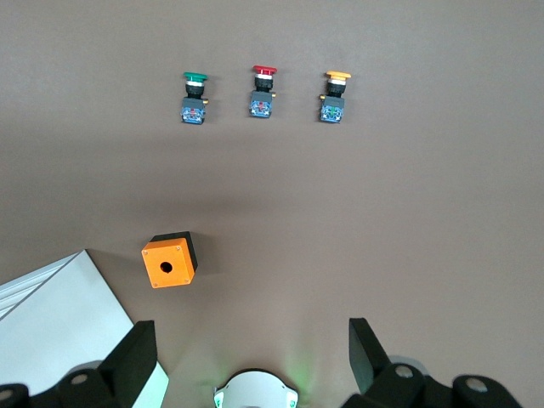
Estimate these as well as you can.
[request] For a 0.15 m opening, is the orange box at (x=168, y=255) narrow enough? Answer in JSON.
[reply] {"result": true}
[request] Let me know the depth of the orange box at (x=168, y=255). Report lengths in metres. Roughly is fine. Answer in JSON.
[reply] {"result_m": 0.57}
